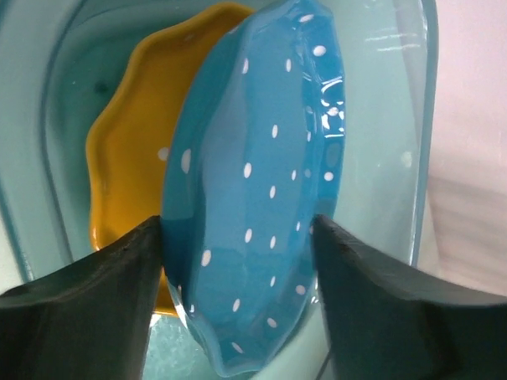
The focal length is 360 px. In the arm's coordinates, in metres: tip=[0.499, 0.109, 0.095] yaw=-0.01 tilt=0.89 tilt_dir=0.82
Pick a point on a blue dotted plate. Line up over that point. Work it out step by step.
Blue dotted plate: at (253, 172)
Spot straight below the gripper: (234, 224)
Offset right in the image ≈ 0.012 m
Offset up in the image ≈ 0.020 m
Image right, in the arm's axes = (cos(yaw), sin(yaw)) = (cos(-0.01), sin(-0.01)) = (1.000, -0.010)
Image up, in the arm's axes = (-sin(yaw), cos(yaw)) = (0.010, 1.000)
Move = offset right × image right + offset up × image up = 0.012 × (1.000, -0.010) + 0.020 × (0.010, 1.000) = (0.012, 0.020) m
New position = tip + move = (0.499, 0.109) + (0.012, 0.020) = (0.511, 0.129) m
Distance to move = √(0.012² + 0.020²) = 0.023 m
Lined up before the move (within 0.02 m)? 0.023 ≥ 0.02, so no
